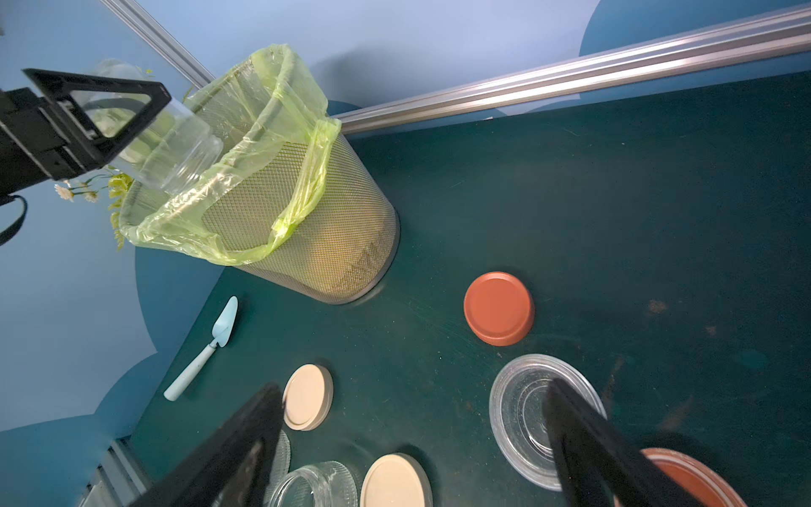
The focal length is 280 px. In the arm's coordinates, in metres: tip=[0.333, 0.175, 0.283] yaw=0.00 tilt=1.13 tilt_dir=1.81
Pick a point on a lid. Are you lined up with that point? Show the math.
Lid: pixel (499, 310)
Spot straight below the gripper: (508, 432)
Offset right in the image ≈ 0.001 m
Offset up in the image ≈ 0.121 m
Image right, in the arm's axes = (cos(yaw), sin(yaw)) = (cos(0.00), sin(0.00)) = (1.000, 0.000)
Image up, in the arm's axes = (-sin(yaw), cos(yaw)) = (0.000, 1.000)
Move = offset right · image right + offset up · image up = 0.001 · (1.000, 0.000) + 0.121 · (0.000, 1.000) = (0.001, 0.121) m
Target = tip + move = (0.333, 0.175) + (0.001, 0.121) = (0.334, 0.296) m
Length of the move = √(0.001² + 0.121²) = 0.121 m
Lined up (within 0.02 m)? 0.121 ≥ 0.02, so no
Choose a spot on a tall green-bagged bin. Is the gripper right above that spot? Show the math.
Tall green-bagged bin: pixel (285, 212)
Spot straight below the gripper: (508, 432)
Offset right in the image ≈ -0.172 m
Offset up in the image ≈ 0.182 m
Image right, in the arm's axes = (cos(yaw), sin(yaw)) = (cos(0.00), sin(0.00)) = (1.000, 0.000)
Image up, in the arm's axes = (-sin(yaw), cos(yaw)) = (0.000, 1.000)
Move = offset right · image right + offset up · image up = -0.172 · (1.000, 0.000) + 0.182 · (0.000, 1.000) = (-0.172, 0.182) m
Target = tip + move = (0.333, 0.175) + (-0.172, 0.182) = (0.161, 0.357) m
Length of the move = √((-0.172)² + 0.182²) = 0.250 m
Lined up (within 0.02 m)? 0.250 ≥ 0.02, so no
